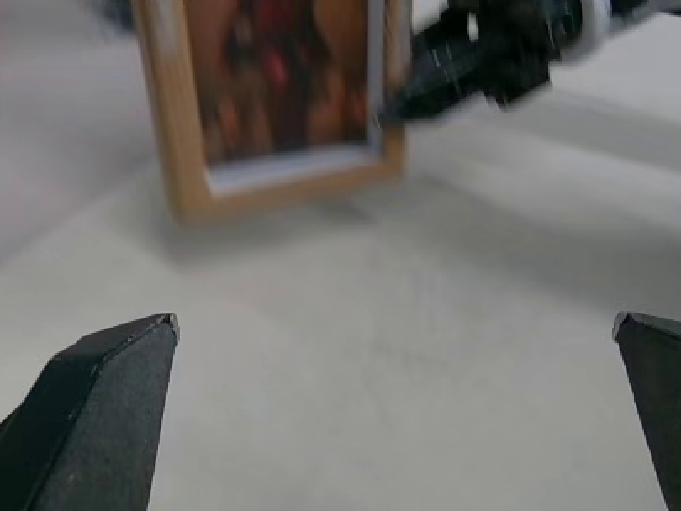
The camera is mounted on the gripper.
Prompt: How far does the camera sit from the spot at (x=385, y=39)?
1: 324 mm
2: 176 mm
Response: 1

Prompt: Report the point-to-point distance between the spot at (x=468, y=449) and the spot at (x=475, y=256).
1: 121 mm
2: 39 mm
3: 213 mm
4: 69 mm
Response: 1

Prompt: What depth does the camera see the spot at (x=468, y=449) at?
1: 247 mm
2: 35 mm
3: 129 mm
4: 67 mm
Response: 1

Prompt: Which sits closer to the camera, the spot at (x=214, y=0) or the spot at (x=475, y=256), in this frame?
1: the spot at (x=475, y=256)
2: the spot at (x=214, y=0)
Response: 2

Prompt: What depth does the camera see the spot at (x=543, y=158) at?
1: 593 mm
2: 843 mm
3: 418 mm
Response: 3

Prompt: Camera distance of the spot at (x=120, y=340)?
1: 84 mm
2: 127 mm
3: 55 mm
Response: 1

Prompt: What's the camera depth reading for the spot at (x=446, y=360)?
1: 67 mm
2: 285 mm
3: 138 mm
4: 33 mm
Response: 2

Prompt: how far the spot at (x=385, y=39) from the spot at (x=543, y=158)
1: 77 mm
2: 147 mm
Response: 2

